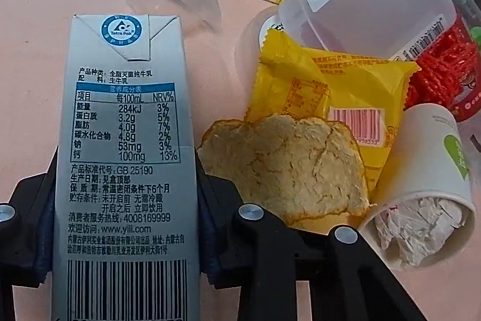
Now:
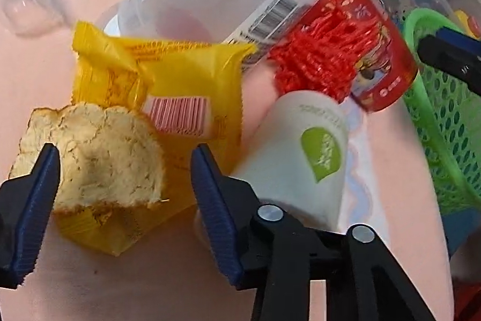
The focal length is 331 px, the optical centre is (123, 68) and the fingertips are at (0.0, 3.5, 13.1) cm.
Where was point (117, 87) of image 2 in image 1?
[299, 98]
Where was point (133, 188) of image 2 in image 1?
[319, 197]
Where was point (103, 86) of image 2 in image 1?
[282, 97]
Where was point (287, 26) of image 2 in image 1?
[429, 46]
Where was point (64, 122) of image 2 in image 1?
[254, 134]
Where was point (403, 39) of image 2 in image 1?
out of view
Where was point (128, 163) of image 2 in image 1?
[313, 174]
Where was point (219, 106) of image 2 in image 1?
[391, 118]
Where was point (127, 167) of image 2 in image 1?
[312, 177]
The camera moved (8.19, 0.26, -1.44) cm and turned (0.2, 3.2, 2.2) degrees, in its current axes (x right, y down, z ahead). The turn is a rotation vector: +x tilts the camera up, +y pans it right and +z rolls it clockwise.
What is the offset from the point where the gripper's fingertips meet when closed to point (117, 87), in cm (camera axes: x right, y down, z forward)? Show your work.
Same point in image 1: (299, 98)
Lens distortion: too large to triangulate
Depth by eye: about 16.0 cm
Right of the camera = (x - centre x) * depth / focal length = (117 - 123) * 16.0 / 331 = -0.3 cm
Down from the camera = (y - centre y) * depth / focal length = (87 - 68) * 16.0 / 331 = 0.9 cm
From the fingertips = (right, down, depth) - fingertips = (-0.3, 0.9, 16.0) - (0.0, 3.5, 13.1) = (-0.3, -2.6, 2.9) cm
If I closed now, would that point be between the fingertips? no
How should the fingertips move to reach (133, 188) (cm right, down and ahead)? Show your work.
Same point in image 1: (319, 197)
Lens distortion: too large to triangulate
Depth by eye: about 13.0 cm
Right of the camera: about 0.4 cm
Down from the camera: about 4.9 cm
From the fingertips = (right, down, depth) - fingertips = (0.4, 4.9, 13.0) - (0.0, 3.5, 13.1) = (0.4, 1.4, -0.1) cm
If I closed now, would that point be between the fingertips? maybe
